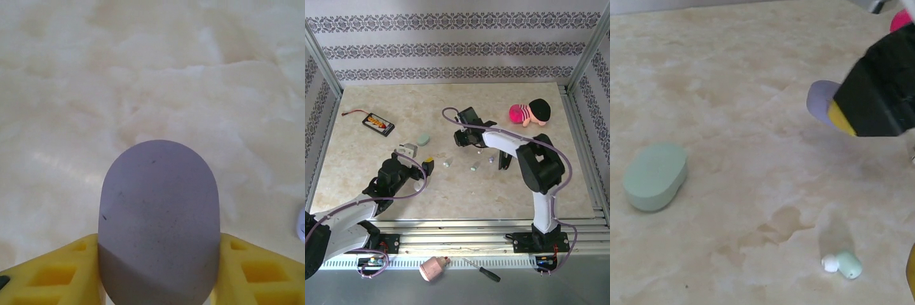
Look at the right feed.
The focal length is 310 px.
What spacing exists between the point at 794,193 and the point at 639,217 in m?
0.130

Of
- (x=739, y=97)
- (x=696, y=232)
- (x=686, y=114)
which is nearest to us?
(x=696, y=232)

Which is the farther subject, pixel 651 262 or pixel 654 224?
pixel 654 224

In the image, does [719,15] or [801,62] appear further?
[719,15]

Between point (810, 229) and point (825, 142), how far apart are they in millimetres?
105

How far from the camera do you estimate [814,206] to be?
0.886 feet

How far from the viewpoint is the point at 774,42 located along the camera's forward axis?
465mm

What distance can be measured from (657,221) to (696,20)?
1.202 feet

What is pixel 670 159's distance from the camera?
10.06 inches

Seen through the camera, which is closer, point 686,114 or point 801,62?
point 686,114

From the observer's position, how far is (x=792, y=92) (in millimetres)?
382

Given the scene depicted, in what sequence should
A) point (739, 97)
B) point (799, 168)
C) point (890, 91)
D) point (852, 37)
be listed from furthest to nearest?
1. point (852, 37)
2. point (739, 97)
3. point (799, 168)
4. point (890, 91)

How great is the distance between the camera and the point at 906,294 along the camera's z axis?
0.227 meters

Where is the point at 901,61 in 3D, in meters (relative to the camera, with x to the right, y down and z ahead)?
(0.085, -0.056, 0.193)

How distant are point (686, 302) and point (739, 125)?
0.591 ft

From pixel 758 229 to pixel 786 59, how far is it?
0.889 ft

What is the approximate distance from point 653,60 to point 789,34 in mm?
218

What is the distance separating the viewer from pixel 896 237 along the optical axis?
0.259 m

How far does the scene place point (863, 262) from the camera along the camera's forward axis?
0.240 meters

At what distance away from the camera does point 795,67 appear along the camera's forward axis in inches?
16.63

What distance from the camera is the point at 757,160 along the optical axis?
11.75 inches

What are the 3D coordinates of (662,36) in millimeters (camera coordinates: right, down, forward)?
(-145, -168, 442)

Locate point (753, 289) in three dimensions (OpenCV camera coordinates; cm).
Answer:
(-0.6, 9.4, 21.6)
